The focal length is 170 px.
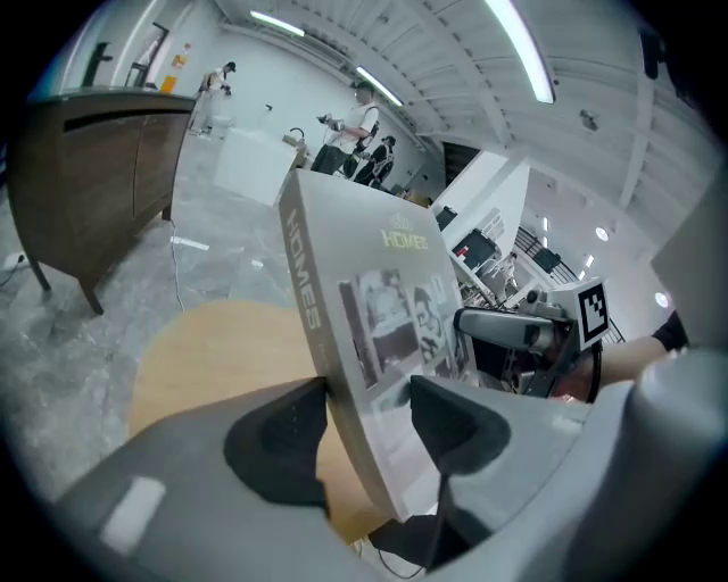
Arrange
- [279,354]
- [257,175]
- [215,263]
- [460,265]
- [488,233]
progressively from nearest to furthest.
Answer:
[279,354] → [215,263] → [257,175] → [460,265] → [488,233]

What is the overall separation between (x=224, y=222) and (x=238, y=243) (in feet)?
0.912

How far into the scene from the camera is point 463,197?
8.951ft

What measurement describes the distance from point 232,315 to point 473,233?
2.887 metres

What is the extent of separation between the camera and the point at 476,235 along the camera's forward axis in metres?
2.235

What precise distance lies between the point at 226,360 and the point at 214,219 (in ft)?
4.442

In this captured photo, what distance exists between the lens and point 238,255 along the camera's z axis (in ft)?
3.079

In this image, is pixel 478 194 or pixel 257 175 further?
pixel 478 194

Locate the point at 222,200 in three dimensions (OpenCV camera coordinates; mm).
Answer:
(-1289, -846, 1138)

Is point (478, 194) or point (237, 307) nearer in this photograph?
point (237, 307)

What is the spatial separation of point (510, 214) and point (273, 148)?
16.054 feet

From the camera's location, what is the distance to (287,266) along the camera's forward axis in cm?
117.4

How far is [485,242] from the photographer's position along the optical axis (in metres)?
2.149

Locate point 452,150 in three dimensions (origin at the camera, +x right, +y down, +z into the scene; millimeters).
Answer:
(1968, -3366, 3024)

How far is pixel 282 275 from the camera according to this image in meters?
1.085

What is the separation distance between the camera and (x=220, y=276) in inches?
30.25

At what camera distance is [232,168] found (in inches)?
46.11

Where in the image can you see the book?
(387, 330)
